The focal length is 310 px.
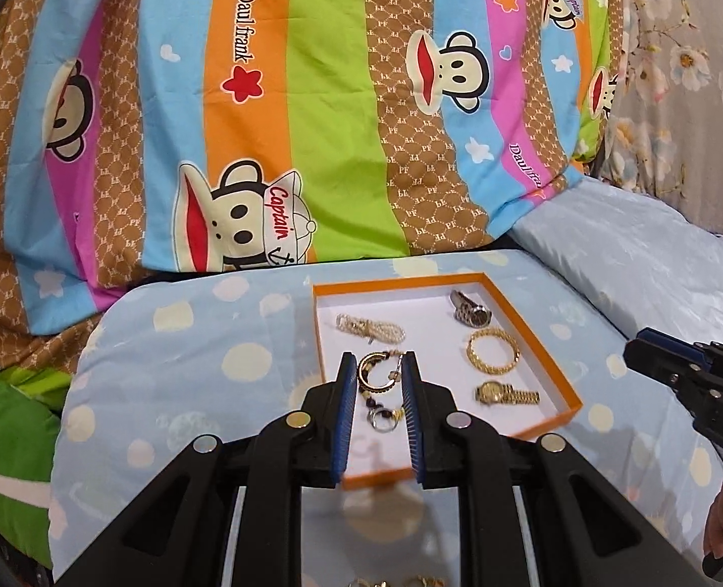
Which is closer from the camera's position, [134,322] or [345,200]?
[134,322]

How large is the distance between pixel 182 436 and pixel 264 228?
0.294 metres

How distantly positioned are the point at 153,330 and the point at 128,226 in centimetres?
20.3

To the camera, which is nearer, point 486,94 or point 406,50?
point 406,50

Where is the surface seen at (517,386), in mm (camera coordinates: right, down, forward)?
(148, 90, 261)

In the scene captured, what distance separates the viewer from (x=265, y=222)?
0.415m

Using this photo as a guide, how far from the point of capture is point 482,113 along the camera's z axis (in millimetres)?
527

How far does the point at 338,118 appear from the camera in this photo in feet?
1.419

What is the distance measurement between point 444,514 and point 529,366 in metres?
0.176

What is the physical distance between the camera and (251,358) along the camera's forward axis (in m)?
0.278

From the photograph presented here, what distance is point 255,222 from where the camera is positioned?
0.406 metres

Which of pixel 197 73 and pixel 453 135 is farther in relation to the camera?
pixel 453 135

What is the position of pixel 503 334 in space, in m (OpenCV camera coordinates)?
(0.152, 0.046, 0.309)

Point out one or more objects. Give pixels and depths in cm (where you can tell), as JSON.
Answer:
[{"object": "silver watch", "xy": [471, 311], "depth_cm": 32.1}, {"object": "gold chain bracelet", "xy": [493, 356]}, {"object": "orange-rimmed tray", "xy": [532, 344], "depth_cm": 27.5}, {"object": "pearl bracelet", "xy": [370, 328]}, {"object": "bright striped monkey-print quilt", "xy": [276, 129], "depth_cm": 40.6}, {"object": "pale blue spotted cushion", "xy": [175, 366], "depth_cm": 25.9}]

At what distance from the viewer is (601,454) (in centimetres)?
19.0

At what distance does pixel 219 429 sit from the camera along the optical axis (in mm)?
218

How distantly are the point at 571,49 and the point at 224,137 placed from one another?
3.009 feet

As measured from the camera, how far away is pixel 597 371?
26.6 cm
